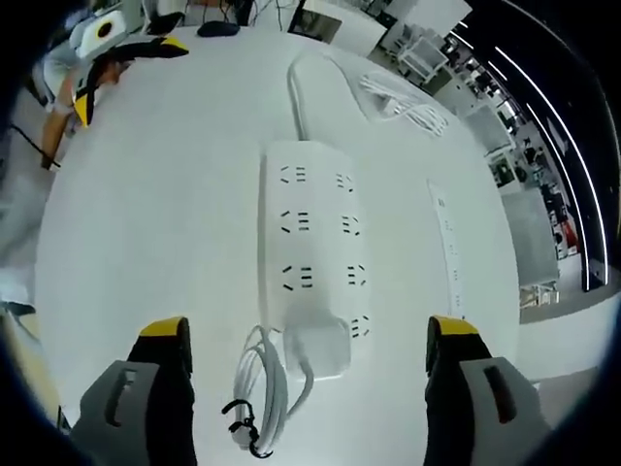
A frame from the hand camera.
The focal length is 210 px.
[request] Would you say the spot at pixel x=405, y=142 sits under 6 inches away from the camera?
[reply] nope
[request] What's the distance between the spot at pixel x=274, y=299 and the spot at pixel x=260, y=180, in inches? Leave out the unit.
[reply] 4.5
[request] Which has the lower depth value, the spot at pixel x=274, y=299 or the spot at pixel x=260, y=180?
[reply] spot at pixel x=274, y=299
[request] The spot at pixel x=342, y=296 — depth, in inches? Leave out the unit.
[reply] 6.1
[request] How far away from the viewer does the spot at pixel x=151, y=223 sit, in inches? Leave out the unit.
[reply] 5.6
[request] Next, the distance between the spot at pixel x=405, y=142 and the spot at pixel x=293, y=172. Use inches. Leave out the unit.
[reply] 10.1
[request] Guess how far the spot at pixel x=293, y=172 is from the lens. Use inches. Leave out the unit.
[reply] 6.9
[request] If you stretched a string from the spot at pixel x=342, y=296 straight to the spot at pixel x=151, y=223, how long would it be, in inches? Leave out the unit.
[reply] 7.0
